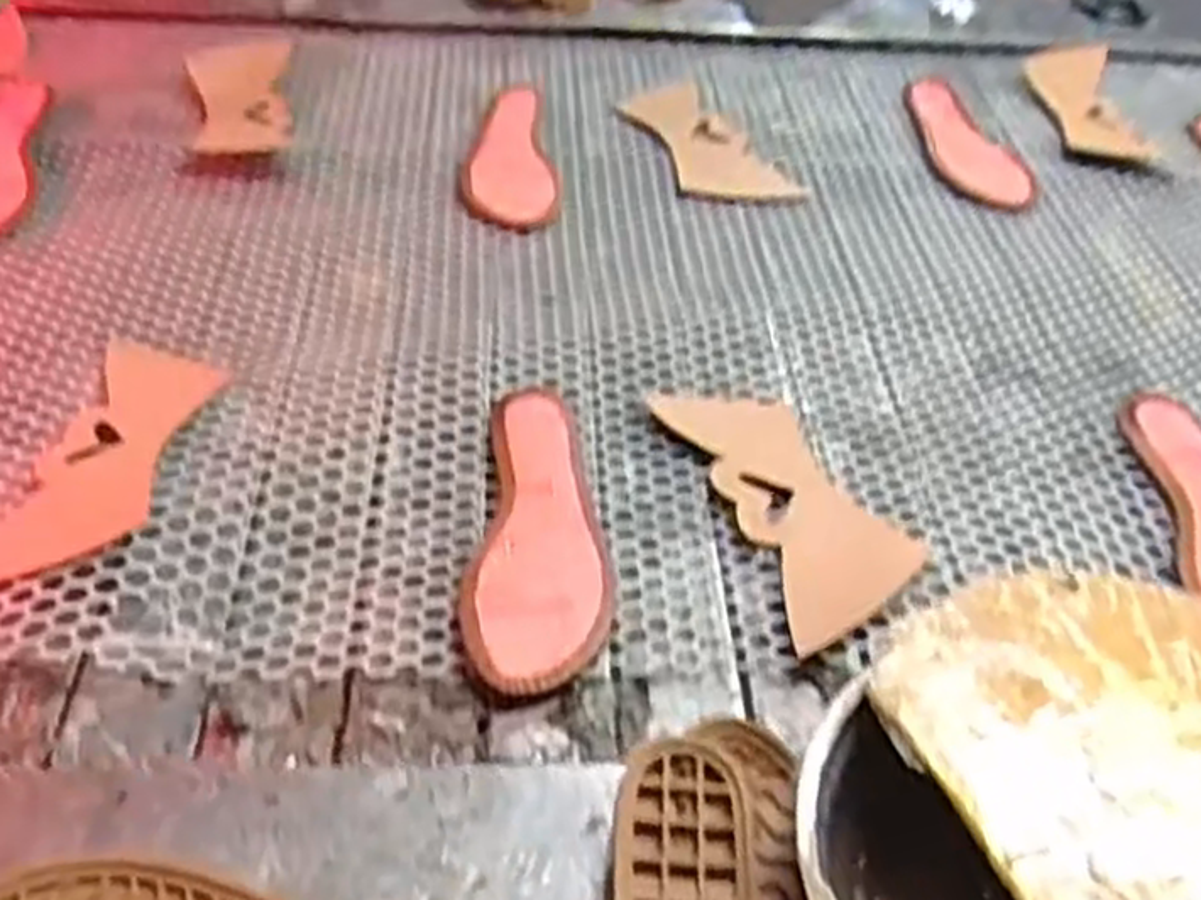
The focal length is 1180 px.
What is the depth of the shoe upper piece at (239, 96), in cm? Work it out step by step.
Edges: (238, 42), (238, 154)
Real size ≈ 9.7 cm
Apparent size = 154 - 42 = 112 px
Distance from the camera = focal length * real size / apparent size = 1180 * 9.7 / 112 = 102.2 cm
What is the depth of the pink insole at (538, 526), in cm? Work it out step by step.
Edges: (560, 398), (505, 696)
Real size ≈ 16.9 cm
Apparent size = sqrt((560 - 505)^2 + (696 - 398)^2) = 303 px
Distance from the camera = focal length * real size / apparent size = 1180 * 16.9 / 303 = 65.8 cm
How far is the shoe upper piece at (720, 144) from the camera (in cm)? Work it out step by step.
Edges: (615, 107), (808, 194)
Real size ≈ 18.4 cm
Apparent size = sqrt((808 - 615)^2 + (194 - 107)^2) = 212 px
Distance from the camera = focal length * real size / apparent size = 1180 * 18.4 / 212 = 102.4 cm
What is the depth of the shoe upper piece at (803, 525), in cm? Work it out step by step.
Edges: (656, 393), (815, 654)
Real size ≈ 17.9 cm
Apparent size = sqrt((815 - 656)^2 + (654 - 393)^2) = 306 px
Distance from the camera = focal length * real size / apparent size = 1180 * 17.9 / 306 = 69.0 cm
